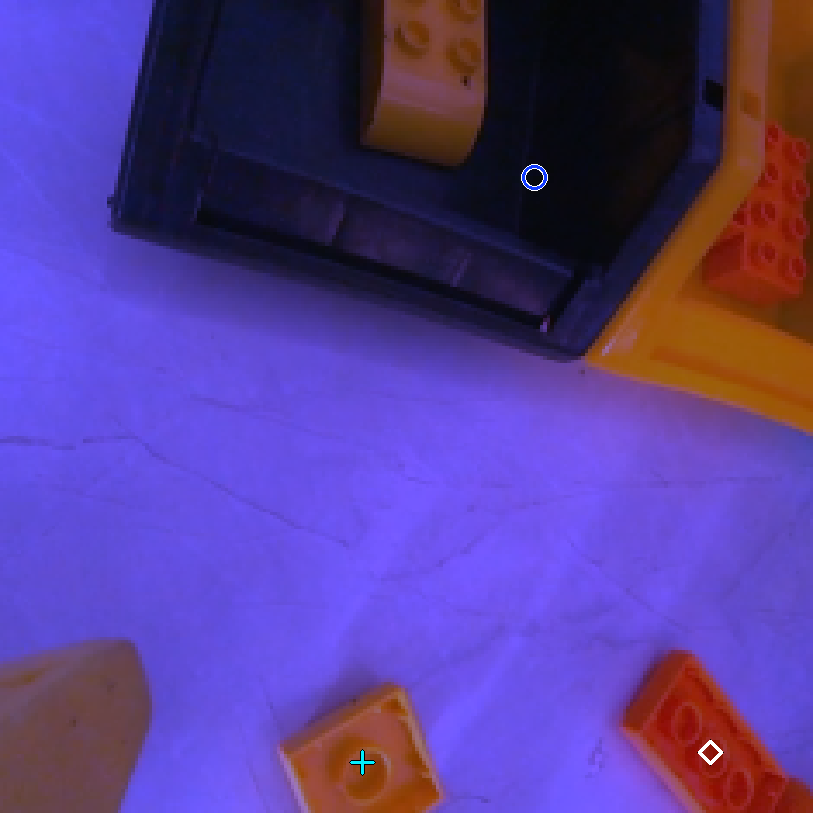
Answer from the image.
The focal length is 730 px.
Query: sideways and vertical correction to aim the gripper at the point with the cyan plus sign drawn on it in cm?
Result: Left: 3.5 centimetres and down: 8.4 centimetres
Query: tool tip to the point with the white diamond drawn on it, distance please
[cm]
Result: 17.7 centimetres
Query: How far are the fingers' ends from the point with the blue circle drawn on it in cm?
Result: 17.3 centimetres
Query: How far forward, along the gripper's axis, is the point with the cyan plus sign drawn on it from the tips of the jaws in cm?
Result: 5.2 centimetres
